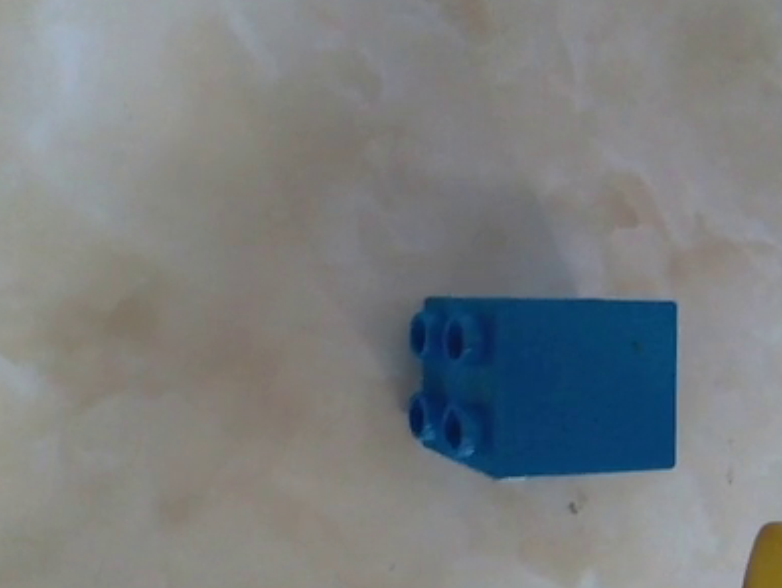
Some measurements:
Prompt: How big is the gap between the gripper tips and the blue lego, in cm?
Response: The straight-line distance between the gripper tips and the blue lego is 5.9 cm.

